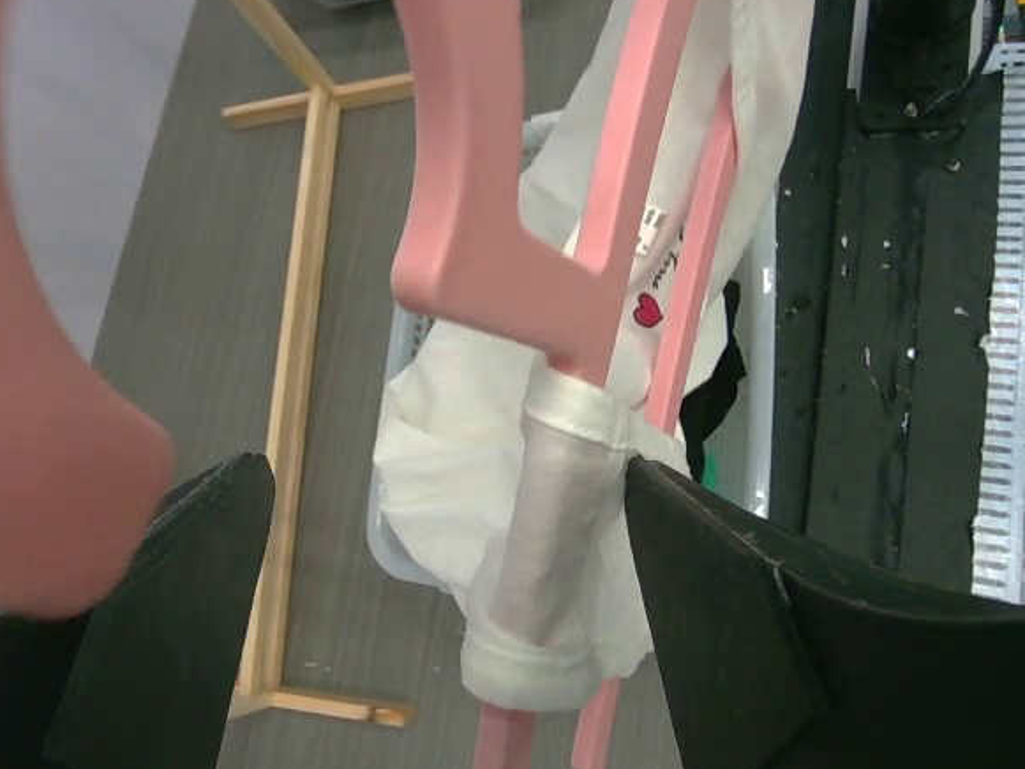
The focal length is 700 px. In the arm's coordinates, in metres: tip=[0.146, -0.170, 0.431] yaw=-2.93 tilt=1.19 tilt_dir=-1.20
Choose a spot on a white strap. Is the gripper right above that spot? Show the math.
White strap: pixel (565, 552)
Where the gripper would land: (660, 552)
Error right in the picture ~ 0.026 m (measured parallel to the ground, though from here the point appears left of the landing spot)
Error up in the picture ~ -0.018 m
Picture right, in the arm's axes = (cos(yaw), sin(yaw)) = (cos(-2.93), sin(-2.93)) = (-0.978, -0.210)
Picture up, in the arm's axes = (-sin(yaw), cos(yaw)) = (0.210, -0.978)
Move = error right * picture right + error up * picture up = 0.026 * (-0.978, -0.210) + (-0.018) * (0.210, -0.978) = (-0.029, 0.012) m
New position = tip + move = (0.146, -0.170) + (-0.029, 0.012) = (0.117, -0.158) m
Length of the move = sqrt((-0.029)**2 + 0.012**2) = 0.031 m
Lined up (within 0.02 m)? 0.031 >= 0.02, so no
